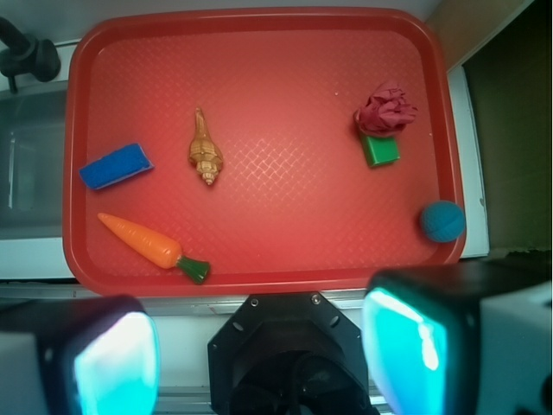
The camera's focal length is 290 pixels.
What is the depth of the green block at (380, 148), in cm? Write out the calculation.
Actual size ≈ 3.3 cm
Endpoints: (366, 152), (397, 144)
Size in the image = √((397 − 366)² + (152 − 144)²) = 32 px
Distance = focal length × actual size ÷ size in the image = 290 × 3.3 ÷ 32 = 29.9 cm
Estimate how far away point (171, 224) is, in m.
0.287
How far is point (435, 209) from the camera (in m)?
0.278
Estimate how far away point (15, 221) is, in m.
0.289
